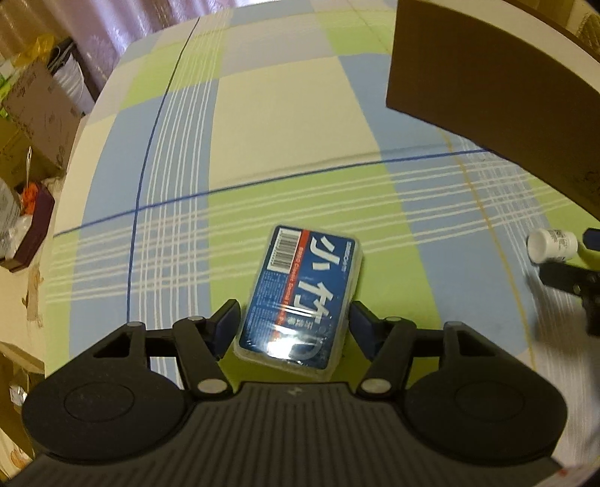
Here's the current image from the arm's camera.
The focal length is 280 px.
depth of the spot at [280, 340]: 13.5 centimetres.
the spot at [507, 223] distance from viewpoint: 18.4 centimetres.
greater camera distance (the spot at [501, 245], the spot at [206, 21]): The spot at [206, 21].
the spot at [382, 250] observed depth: 18.7 centimetres.
